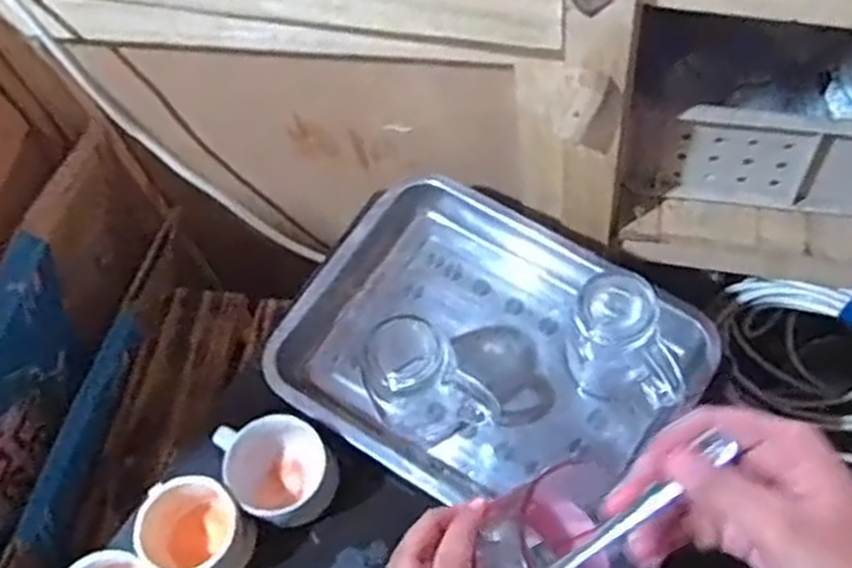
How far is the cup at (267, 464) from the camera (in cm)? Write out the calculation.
Opposite edges: (220, 470), (339, 470)
Actual size ≈ 9.9 cm
Apparent size = 339 - 220 = 119 px
Focal length ≈ 840 px
Distance = focal length · actual size / apparent size = 840 · 9.9 / 119 = 69.9 cm
